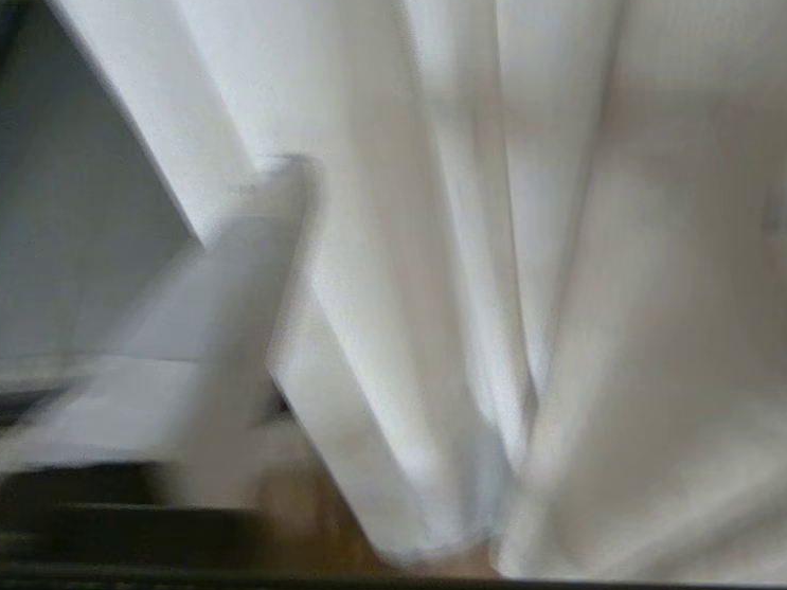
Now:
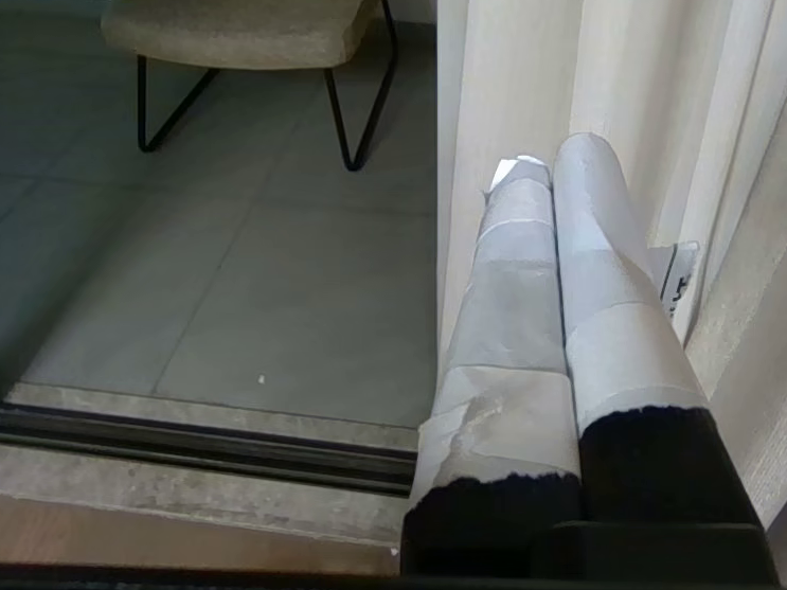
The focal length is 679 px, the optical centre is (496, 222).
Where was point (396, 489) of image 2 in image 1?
hidden
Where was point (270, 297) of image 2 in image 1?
[160, 231]
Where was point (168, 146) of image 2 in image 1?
[7, 82]
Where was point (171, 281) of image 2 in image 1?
[49, 231]
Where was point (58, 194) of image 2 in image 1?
out of view
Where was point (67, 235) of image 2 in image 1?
out of view
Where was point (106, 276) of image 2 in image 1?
out of view
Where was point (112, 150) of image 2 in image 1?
out of view
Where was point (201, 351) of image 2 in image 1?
[100, 300]
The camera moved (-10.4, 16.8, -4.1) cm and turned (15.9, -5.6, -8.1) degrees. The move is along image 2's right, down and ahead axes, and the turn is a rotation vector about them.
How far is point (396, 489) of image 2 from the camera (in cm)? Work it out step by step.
Match in image 1: hidden, so can't triangulate
Estimated depth ≈ 118.7 cm
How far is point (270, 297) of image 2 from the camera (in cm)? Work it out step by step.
Match in image 1: (160, 231)
Lens distortion: small
Corrected for the turn = (160, 231) rotated by (-15.9, 5.6, 8.1) degrees = (219, 377)
Shift in y = 377 − 297 = 80 px
Pixels from centre = 377 − 222 = 155 px
Depth = (focal length × move down − pixels from centre × move ahead) / shift = (679 × 16.8 − 155 × (-4.1)) / 80 = (11407.2 − (-635.5)) / 80 = 12042.7 / 80 = 150.5 cm
